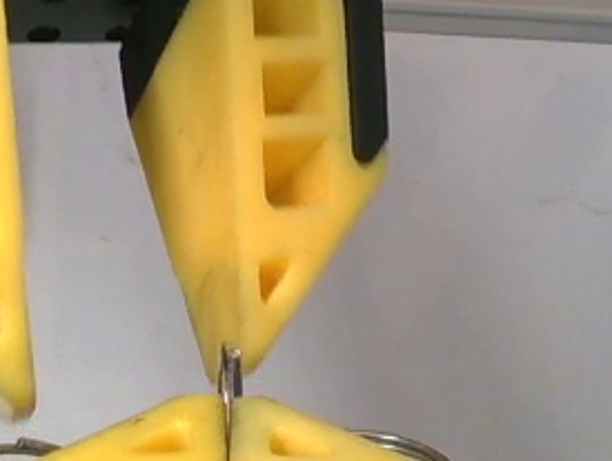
pixel column 321, row 3 depth (from camera) = 127 mm.
range to pixel column 168, row 326 = 493 mm.
lens-to-pixel column 566, row 168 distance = 659 mm.
farther from viewpoint pixel column 261, row 36 vs pixel column 41, row 130 = Pixel column 41, row 130.
pixel column 10, row 326 depth value = 106 mm.
